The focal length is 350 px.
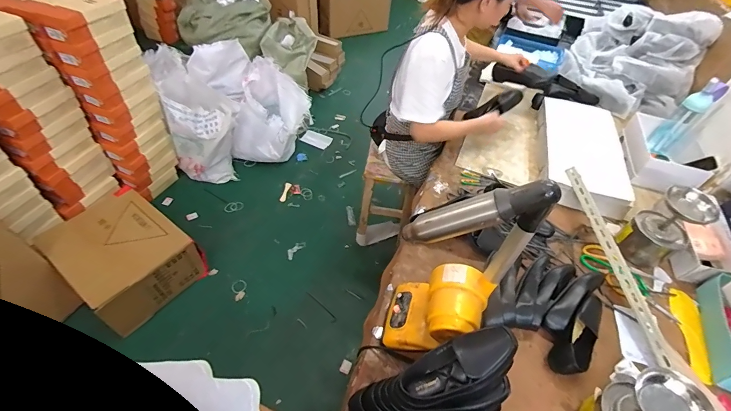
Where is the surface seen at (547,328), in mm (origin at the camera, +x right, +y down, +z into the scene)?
(458, 308, 874)

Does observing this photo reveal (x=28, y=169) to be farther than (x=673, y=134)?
Yes

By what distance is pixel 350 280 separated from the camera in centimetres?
173.4

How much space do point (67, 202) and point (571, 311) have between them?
2.20 metres

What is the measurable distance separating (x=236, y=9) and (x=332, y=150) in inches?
43.60

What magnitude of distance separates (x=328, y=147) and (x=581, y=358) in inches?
74.47

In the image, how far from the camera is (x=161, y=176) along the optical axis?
2.04 meters

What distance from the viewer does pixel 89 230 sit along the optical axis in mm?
1612

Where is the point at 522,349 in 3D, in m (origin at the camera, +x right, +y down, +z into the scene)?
(0.384, 0.354, 0.854)

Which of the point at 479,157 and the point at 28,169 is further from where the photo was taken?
the point at 28,169

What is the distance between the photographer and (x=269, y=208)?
2033 mm

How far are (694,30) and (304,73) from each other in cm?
199.3

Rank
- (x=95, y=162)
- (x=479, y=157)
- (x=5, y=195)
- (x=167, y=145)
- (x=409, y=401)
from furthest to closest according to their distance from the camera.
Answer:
(x=167, y=145) → (x=95, y=162) → (x=5, y=195) → (x=479, y=157) → (x=409, y=401)

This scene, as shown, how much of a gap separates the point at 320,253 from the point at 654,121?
60.39 inches

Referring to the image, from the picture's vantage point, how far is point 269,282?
171.7 centimetres

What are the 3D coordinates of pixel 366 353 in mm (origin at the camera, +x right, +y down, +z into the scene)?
(3, 354, 832)

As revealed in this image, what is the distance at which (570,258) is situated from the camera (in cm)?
102.5

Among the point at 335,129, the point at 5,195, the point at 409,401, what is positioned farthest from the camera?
the point at 335,129

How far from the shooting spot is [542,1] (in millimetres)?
1868

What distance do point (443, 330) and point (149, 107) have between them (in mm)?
1850

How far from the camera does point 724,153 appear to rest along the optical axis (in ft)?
3.71

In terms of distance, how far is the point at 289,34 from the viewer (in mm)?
2331

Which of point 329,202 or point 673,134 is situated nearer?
point 673,134
